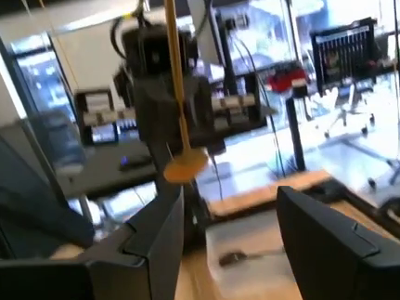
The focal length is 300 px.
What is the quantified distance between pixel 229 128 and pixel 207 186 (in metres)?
2.601

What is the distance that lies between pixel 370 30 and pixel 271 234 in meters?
2.088

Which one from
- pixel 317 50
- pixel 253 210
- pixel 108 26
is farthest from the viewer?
pixel 108 26

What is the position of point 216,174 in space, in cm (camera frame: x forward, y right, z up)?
(314.5, 17.8, -25.1)

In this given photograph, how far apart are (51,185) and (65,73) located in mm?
1543

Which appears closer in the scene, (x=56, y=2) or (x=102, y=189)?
(x=102, y=189)

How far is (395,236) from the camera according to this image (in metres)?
0.529

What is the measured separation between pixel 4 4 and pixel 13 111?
1095 millimetres

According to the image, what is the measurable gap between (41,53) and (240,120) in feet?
11.776

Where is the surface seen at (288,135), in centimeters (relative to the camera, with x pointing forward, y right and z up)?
(310.7, 93.2, 15.5)

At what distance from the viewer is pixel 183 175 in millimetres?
264

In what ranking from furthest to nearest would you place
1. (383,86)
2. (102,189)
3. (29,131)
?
(383,86)
(29,131)
(102,189)

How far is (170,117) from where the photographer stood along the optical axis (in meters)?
0.246

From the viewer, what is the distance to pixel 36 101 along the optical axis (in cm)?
341.4

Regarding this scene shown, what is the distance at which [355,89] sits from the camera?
125.91 inches

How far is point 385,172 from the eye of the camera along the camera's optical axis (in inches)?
91.82

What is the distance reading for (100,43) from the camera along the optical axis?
299.5 centimetres

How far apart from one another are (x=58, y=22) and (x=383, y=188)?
343.5 cm

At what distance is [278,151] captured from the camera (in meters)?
3.159

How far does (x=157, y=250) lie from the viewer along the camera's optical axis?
0.211 ft

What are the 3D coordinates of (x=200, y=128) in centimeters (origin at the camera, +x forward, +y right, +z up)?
(29.5, 0.1, 2.1)

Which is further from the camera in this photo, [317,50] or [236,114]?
[317,50]

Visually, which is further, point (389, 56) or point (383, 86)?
point (383, 86)
